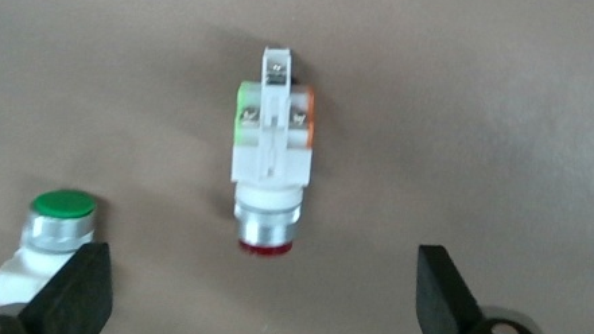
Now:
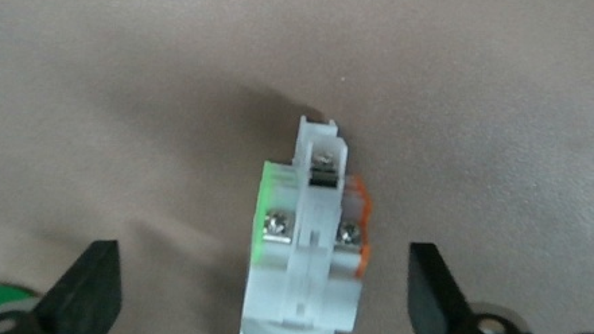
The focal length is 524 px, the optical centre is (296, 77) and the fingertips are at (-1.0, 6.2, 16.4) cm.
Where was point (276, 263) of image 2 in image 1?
[250, 142]
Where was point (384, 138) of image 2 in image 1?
[329, 58]
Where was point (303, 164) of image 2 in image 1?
[263, 74]
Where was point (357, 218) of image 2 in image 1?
[305, 107]
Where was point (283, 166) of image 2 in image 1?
[255, 82]
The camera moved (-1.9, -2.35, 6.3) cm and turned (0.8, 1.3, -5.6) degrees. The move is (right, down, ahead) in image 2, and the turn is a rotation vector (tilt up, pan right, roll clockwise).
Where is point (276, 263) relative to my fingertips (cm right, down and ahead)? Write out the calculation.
In image 1: (250, 142)
Lens distortion: small
Without the rotation = (250, 142) rotated by (-0.8, -1.3, 5.6) degrees = (231, 144)
Shift in y = 144 - 263 = -119 px
Pixels from centre = 144 - 77 = 67 px
Depth = (focal length × move down - pixels from centre × move ahead) / shift = (524 × (-2.35) - 67 × 6.3) / (-119) = (-1231.4 - 422.1) / (-119) = -1653.5 / (-119) = 13.9 cm
Right of the camera = (x - centre x) × depth / focal length = (276 - 296) × 13.9 / 524 = -0.5 cm
Down from the camera = (y - centre y) × depth / focal length = (263 - 77) × 13.9 / 524 = 4.9 cm
Offset = (right, down, depth) - fingertips = (-0.5, 4.9, 13.9) - (-1.0, 6.2, 16.4) = (0.5, -1.3, -2.5) cm
Would closing now pinch that exact spot? maybe
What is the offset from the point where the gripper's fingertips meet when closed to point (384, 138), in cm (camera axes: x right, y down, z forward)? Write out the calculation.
In image 1: (329, 58)
Lens distortion: small
Without the rotation = (329, 58) rotated by (-0.8, -1.3, 5.6) degrees = (318, 68)
Shift in y = 68 - 138 = -70 px
Pixels from centre = 68 - 77 = -9 px
Depth = (focal length × move down - pixels from centre × move ahead) / shift = (524 × (-2.35) - (-9) × 6.3) / (-70) = (-1231.4 - (-56.7)) / (-70) = -1174.7 / (-70) = 16.8 cm
Right of the camera = (x - centre x) × depth / focal length = (384 - 296) × 16.8 / 524 = 2.8 cm
Down from the camera = (y - centre y) × depth / focal length = (138 - 77) × 16.8 / 524 = 2.0 cm
Offset = (right, down, depth) - fingertips = (2.8, 2.0, 16.8) - (-1.0, 6.2, 16.4) = (3.8, -4.2, 0.4) cm
Would closing now pinch that exact spot? no
